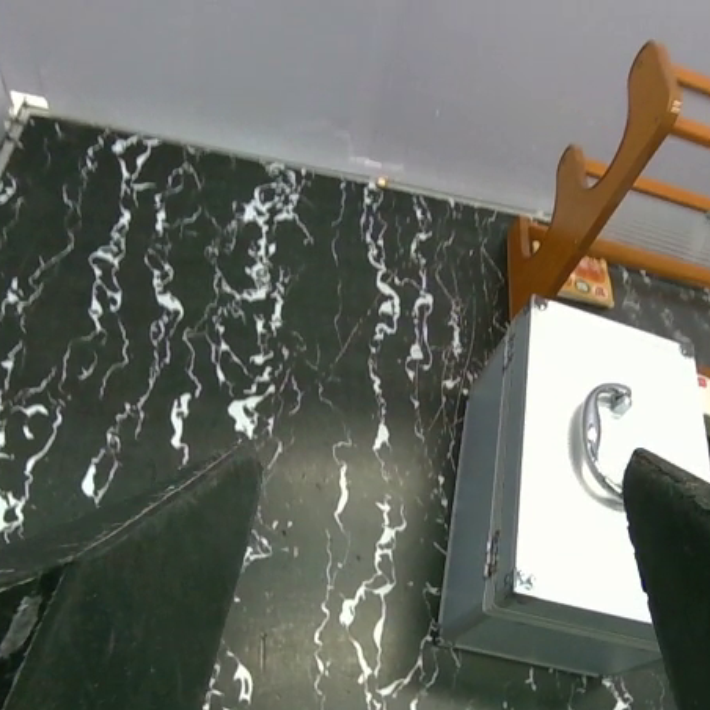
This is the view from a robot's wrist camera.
Input: Left/right offset of the case at pixel (542, 589) with respect to the end effector?
Output: Right by 60 millimetres
Input: Project the fingertip-to-case at pixel (542, 589) vector onto the approach axis: how long is it?
Output: 62 millimetres
Input: How far does the hand have to reach forward to get level with the handle at pixel (611, 393)?
Output: 216 millimetres
Input: Do I correct left or right to get aligned with the handle at pixel (611, 393)?
Output: Right
